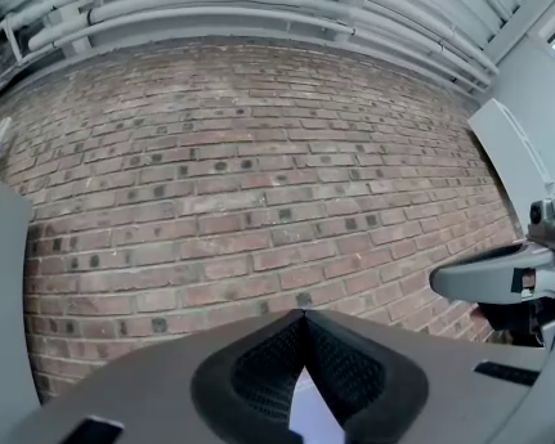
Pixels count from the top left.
Distance of the point at column 251, row 66 from the lens? Give it in cm. Return JSON. Answer: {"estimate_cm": 77.3}
Which of these two is further from the camera: the point at column 272, row 129, the point at column 326, row 304? Return JSON. Answer: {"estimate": "point at column 272, row 129"}
How far back from the lens is the point at column 273, row 250? Give it in cm. Return JSON. Answer: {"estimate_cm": 51.6}
depth from camera for the point at column 300, row 85
Give it in cm. Return JSON. Answer: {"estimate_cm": 76.7}
